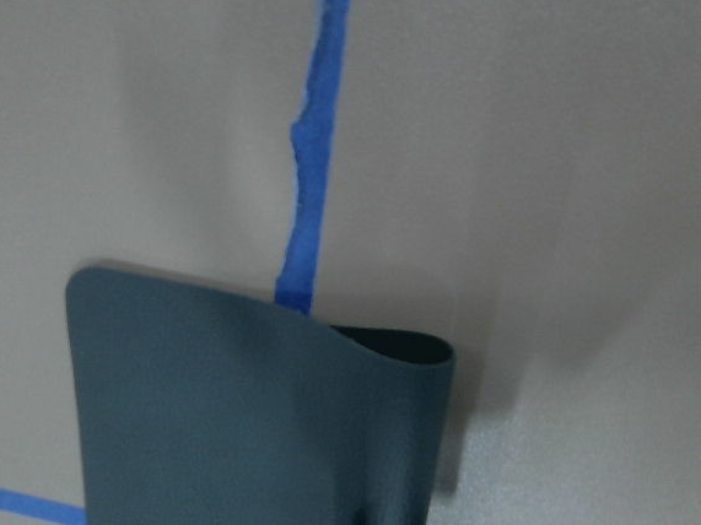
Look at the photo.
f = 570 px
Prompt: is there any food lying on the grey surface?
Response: no, there's no food in view

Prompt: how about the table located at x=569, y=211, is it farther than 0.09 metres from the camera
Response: Yes

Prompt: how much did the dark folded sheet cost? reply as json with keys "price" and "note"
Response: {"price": null, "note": "can't tell the price from the photo"}

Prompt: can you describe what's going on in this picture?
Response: a dark, bluish-grey sheet of smooth flexible material with rounded corners is lying on a plain grey surface, with one side curled over. strips of blue tape are stuck to the surface, one running up from behind the sheet and another at the lower left. the picture is a bit dim and soft.

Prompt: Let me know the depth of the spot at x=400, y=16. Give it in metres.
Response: 0.122

